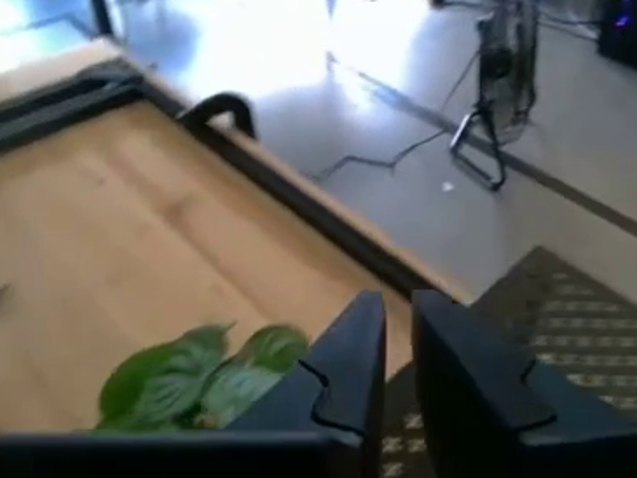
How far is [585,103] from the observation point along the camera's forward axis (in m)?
2.291

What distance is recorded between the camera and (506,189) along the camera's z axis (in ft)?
6.222

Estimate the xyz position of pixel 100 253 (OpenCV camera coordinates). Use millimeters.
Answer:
(-194, 13, 519)

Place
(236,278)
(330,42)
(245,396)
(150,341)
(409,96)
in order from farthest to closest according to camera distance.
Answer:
(330,42)
(409,96)
(236,278)
(150,341)
(245,396)

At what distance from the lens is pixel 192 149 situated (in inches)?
24.71

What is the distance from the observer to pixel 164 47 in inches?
103.01

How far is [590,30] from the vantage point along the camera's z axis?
279.0cm

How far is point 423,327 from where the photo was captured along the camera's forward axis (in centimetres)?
9.1

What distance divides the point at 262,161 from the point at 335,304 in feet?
0.637

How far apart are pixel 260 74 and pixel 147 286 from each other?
6.885ft

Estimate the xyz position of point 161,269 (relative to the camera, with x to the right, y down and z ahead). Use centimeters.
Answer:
(-13.6, 2.6, 50.4)

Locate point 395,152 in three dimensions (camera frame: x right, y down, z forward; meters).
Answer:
(0.283, -0.316, 2.045)

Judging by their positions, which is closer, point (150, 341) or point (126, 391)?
point (126, 391)

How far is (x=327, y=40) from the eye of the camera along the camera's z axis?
8.780 ft

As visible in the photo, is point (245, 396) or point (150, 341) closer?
point (245, 396)

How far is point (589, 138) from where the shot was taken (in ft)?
6.914

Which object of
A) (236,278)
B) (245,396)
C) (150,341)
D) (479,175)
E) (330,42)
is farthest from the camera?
(330,42)

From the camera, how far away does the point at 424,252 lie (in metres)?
1.694

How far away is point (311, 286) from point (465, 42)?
2.501 meters

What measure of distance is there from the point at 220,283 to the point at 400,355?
0.538ft

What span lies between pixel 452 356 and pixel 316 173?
1.906 m

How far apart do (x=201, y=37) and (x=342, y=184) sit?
1.266 m
